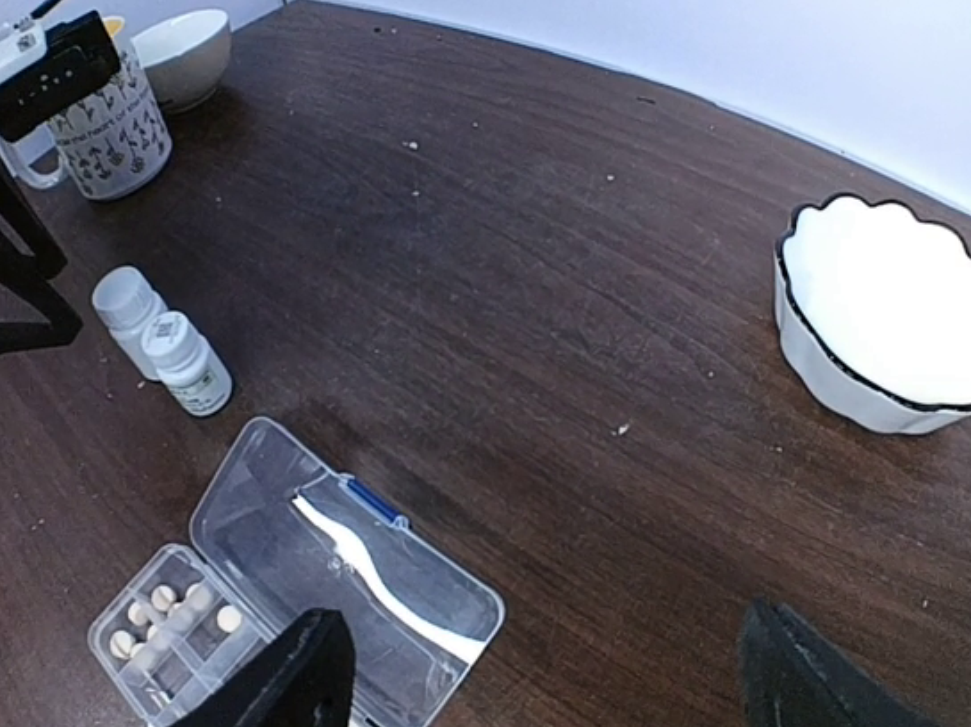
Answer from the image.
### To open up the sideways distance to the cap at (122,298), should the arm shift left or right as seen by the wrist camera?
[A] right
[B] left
A

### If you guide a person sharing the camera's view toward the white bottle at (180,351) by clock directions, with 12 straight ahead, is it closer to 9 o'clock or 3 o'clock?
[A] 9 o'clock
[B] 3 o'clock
A

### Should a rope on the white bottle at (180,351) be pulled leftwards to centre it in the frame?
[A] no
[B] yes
A

